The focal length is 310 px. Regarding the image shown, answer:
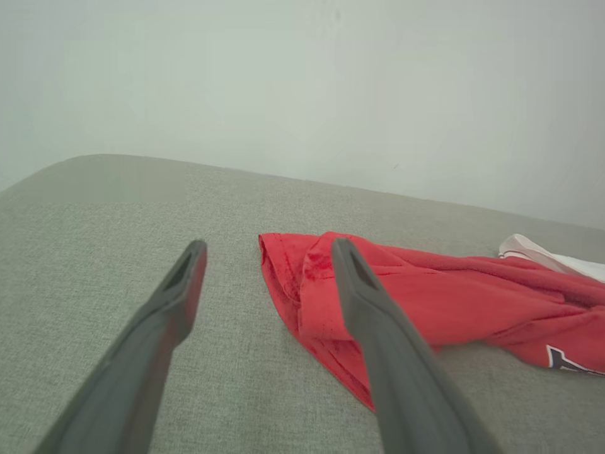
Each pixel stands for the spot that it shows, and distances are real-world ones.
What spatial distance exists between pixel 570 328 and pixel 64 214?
1.529 feet

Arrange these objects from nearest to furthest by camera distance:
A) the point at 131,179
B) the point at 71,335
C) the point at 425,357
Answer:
the point at 425,357
the point at 71,335
the point at 131,179

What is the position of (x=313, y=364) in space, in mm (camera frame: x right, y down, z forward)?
(7, 94, 208)

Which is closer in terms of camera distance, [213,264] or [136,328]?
[136,328]

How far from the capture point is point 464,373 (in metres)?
0.231

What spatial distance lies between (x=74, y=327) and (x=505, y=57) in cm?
76.5

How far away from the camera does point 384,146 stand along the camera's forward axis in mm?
660

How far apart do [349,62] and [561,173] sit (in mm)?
524

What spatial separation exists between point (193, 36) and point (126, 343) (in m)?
0.629

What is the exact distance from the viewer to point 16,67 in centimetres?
52.9

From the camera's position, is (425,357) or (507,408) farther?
(507,408)

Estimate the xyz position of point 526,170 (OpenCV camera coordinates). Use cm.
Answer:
(47.6, -12.0, 70.2)

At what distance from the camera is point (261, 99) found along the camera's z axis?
602mm

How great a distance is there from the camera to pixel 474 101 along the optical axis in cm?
62.9

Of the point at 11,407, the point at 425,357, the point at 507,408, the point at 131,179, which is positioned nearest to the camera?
the point at 425,357

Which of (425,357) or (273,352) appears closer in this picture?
(425,357)

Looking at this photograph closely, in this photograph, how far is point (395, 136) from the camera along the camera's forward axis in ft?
2.138

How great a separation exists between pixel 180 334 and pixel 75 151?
0.734 m

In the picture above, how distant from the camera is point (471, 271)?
0.269m

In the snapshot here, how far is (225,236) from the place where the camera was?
300 millimetres

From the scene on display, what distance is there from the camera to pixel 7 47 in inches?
20.12

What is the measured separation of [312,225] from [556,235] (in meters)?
0.398

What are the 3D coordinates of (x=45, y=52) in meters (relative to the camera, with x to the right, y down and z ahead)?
(-0.491, -0.338, 0.524)
